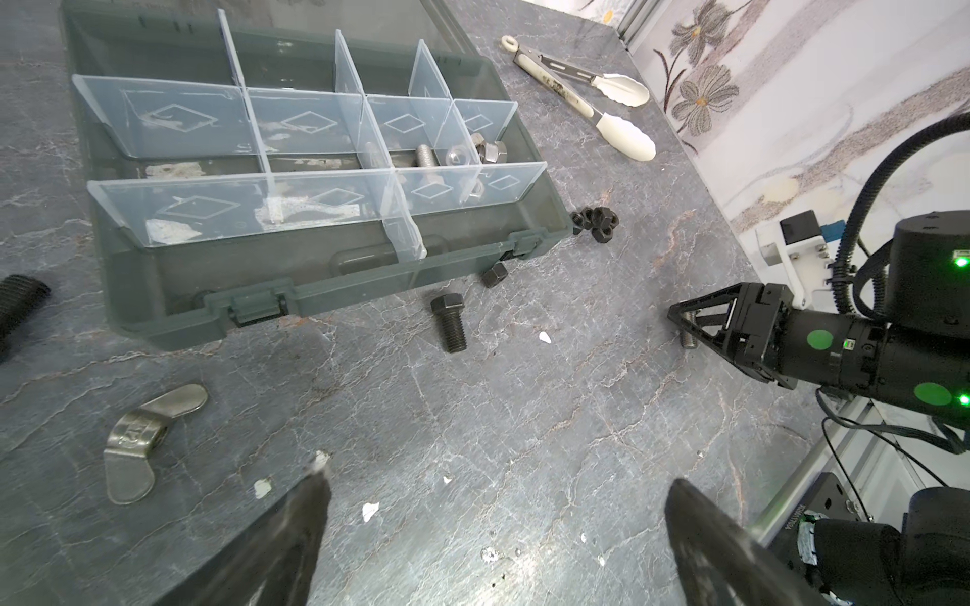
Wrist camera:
Input: To widen the gap between the wing nut @ [142, 436] and the black screw @ [448, 322] by nudging only the black screw @ [448, 322], which side of the black screw @ [448, 322] do you touch, left or right, in the camera's view?
Output: left
Input: If a robot cleared objects in order of distance from the camera, nearest first, would the wing nut @ [142, 436] be cleared before the black screw @ [448, 322]?
Output: yes
Input: Rotate this image 180 degrees: would the black screw @ [448, 322] then appear higher than the wing nut @ [142, 436]?
Output: no
Input: Would the left-right distance between the black screw @ [448, 322] and the wing nut @ [142, 436] start shrinking if the black screw @ [448, 322] rolled toward the left of the picture?
Output: yes
